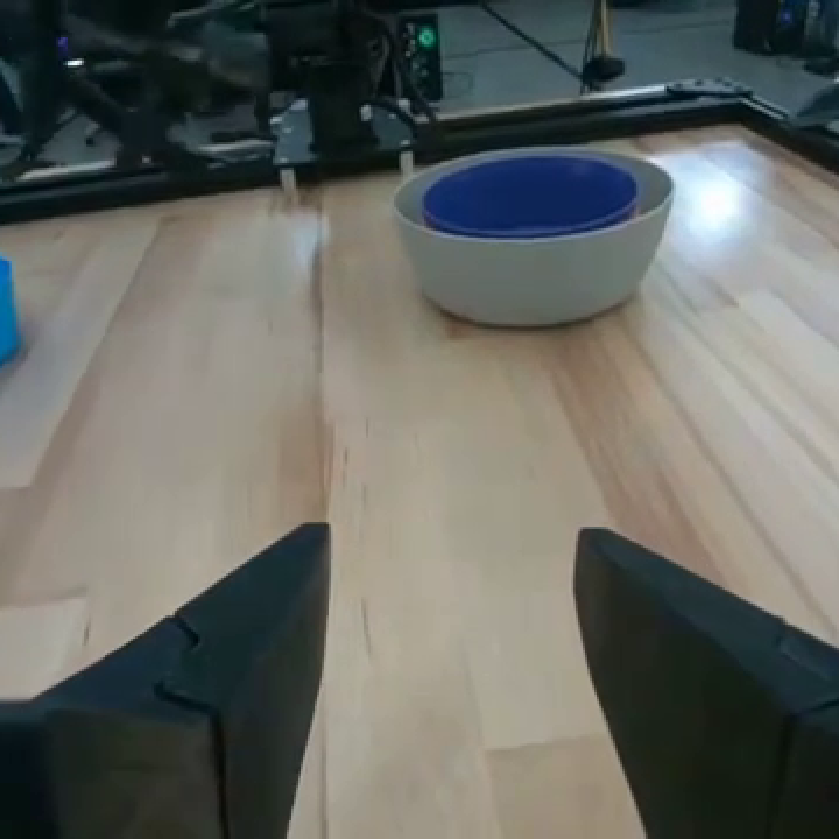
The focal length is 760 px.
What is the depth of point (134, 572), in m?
0.31
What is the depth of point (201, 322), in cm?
48.7
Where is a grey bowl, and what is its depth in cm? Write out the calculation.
Location: (537, 245)
Edge pixels: (402, 236), (660, 236)
Span in pixels = 660 - 402 = 258 px
True span ≈ 14.3 cm
Depth = focal length × true span / span in pixels = 760 × 14.3 / 258 = 42.1 cm
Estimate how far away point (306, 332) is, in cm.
46.1
